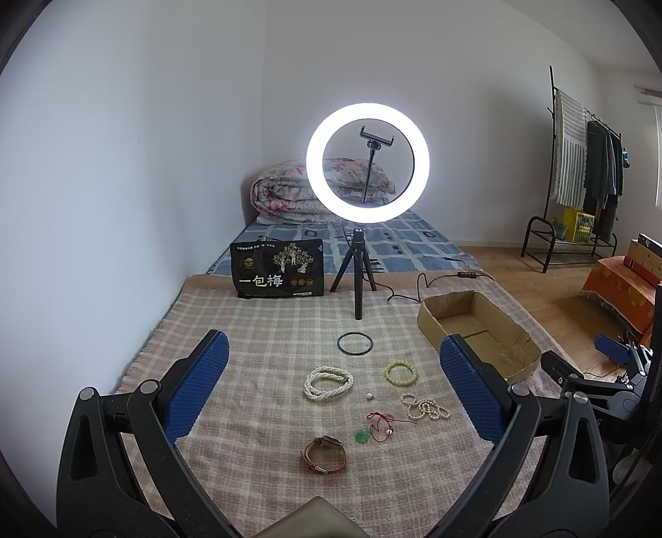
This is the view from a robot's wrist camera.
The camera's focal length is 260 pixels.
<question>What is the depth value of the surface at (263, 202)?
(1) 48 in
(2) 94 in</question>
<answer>(1)</answer>
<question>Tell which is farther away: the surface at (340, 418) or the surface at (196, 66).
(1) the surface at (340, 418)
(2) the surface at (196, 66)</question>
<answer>(2)</answer>
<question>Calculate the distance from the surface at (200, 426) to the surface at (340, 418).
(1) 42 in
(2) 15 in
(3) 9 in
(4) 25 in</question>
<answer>(3)</answer>
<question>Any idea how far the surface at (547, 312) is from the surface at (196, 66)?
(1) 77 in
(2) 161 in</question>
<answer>(1)</answer>
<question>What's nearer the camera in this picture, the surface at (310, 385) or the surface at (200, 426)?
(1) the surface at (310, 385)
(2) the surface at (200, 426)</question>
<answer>(2)</answer>
